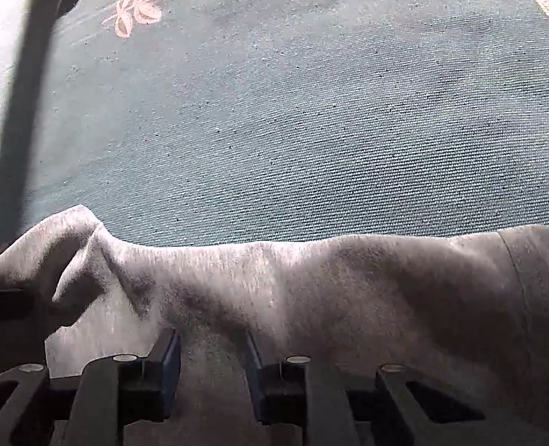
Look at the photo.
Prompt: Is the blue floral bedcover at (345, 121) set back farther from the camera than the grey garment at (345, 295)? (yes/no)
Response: yes

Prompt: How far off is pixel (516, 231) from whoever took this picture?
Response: 0.144 m

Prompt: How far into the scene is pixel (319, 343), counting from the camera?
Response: 0.161 m

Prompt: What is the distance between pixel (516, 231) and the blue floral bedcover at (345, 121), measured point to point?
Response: 0.103 m

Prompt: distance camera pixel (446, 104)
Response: 0.197 m

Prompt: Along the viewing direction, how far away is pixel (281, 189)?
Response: 0.213 m

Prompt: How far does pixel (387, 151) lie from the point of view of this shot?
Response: 0.200 m

